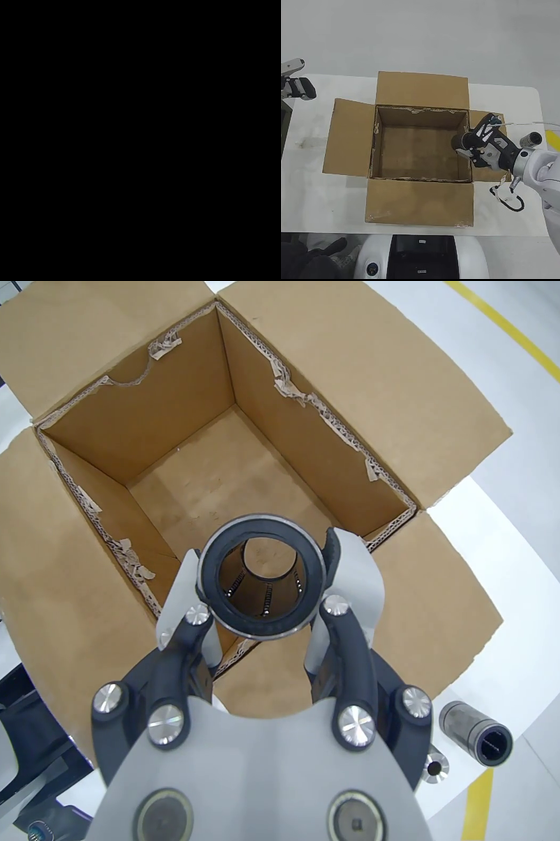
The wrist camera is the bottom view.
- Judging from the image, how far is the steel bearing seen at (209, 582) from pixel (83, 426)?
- 28.9 centimetres
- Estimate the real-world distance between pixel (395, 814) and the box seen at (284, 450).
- 37.3 centimetres
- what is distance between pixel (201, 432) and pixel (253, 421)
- 8.2 centimetres
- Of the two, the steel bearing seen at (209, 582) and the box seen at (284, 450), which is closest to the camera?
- the steel bearing
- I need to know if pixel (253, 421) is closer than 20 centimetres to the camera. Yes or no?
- no
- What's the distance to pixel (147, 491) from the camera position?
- 36.8 centimetres
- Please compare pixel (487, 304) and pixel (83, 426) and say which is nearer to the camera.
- pixel (83, 426)
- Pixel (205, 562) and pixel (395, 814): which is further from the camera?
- pixel (205, 562)
